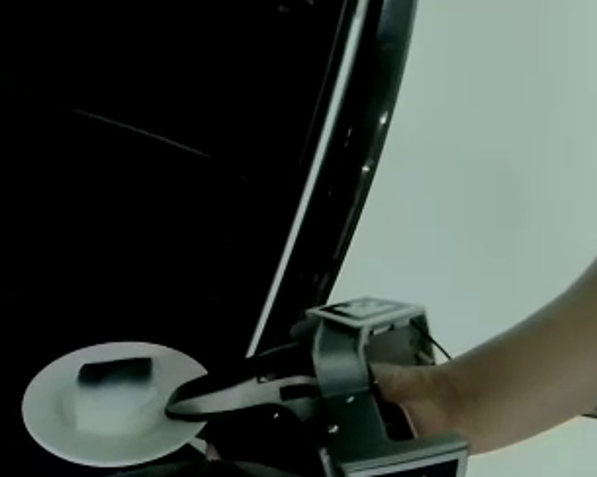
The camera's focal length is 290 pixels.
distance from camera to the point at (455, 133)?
24.4in.
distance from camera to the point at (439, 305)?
25.1in.
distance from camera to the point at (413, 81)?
23.4in.
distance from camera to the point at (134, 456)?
5.0in.
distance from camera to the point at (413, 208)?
25.1in.
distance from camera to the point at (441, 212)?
24.9in.
